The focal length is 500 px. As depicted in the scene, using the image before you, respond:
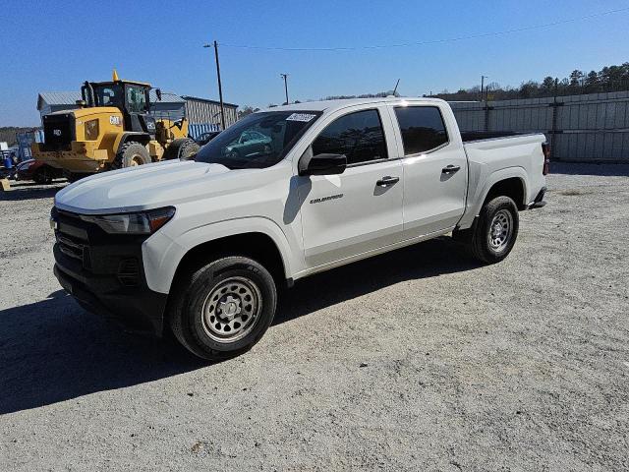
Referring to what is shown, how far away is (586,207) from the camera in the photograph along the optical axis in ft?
31.1

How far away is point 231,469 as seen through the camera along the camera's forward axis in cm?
280

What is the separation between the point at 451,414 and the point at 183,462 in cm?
166

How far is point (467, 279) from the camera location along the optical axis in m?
5.74

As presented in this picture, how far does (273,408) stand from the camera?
337cm

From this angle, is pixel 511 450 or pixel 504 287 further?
pixel 504 287

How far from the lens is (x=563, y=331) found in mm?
4289

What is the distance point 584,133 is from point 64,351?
18088 millimetres

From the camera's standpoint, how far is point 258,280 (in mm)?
4051

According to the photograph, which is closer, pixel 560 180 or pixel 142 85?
pixel 560 180

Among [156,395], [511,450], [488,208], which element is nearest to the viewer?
[511,450]

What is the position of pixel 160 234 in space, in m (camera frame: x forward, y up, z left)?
(3.54, 0.01, 1.08)

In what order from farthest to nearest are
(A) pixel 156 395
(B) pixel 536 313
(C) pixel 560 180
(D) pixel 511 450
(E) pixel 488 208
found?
1. (C) pixel 560 180
2. (E) pixel 488 208
3. (B) pixel 536 313
4. (A) pixel 156 395
5. (D) pixel 511 450

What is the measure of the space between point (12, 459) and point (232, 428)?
129 centimetres

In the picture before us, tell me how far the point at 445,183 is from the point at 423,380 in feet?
8.13

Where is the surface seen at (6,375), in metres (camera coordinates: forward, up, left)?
(3.97, -1.10, 2.43)

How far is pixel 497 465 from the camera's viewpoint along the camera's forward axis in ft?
8.93

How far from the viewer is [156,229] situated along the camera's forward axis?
11.6ft

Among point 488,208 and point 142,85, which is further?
point 142,85

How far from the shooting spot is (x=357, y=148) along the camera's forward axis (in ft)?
15.4

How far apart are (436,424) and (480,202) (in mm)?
3356

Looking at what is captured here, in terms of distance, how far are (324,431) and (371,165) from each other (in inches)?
99.4

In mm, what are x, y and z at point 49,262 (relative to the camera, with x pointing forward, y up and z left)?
(7219, -374, 3803)
